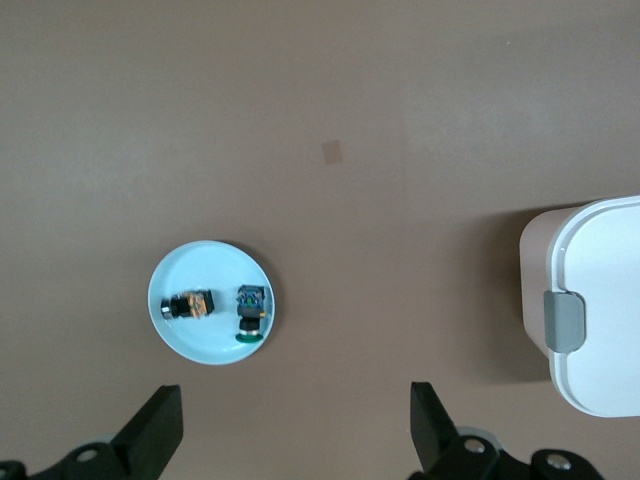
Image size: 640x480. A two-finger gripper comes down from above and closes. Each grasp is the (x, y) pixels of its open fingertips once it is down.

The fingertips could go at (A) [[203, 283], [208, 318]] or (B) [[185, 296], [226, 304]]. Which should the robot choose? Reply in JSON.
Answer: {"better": "A", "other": "finger_hits_object"}

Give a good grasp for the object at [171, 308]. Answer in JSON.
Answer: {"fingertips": [[182, 285], [191, 320]]}

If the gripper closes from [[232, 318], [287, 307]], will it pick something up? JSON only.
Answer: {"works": true}

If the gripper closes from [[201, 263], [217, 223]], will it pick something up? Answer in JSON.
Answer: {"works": false, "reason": "off_balance"}

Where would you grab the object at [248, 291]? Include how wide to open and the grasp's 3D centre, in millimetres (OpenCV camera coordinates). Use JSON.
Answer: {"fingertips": [[233, 326], [259, 353]], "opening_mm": 56, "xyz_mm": [-114, 142, 574]}

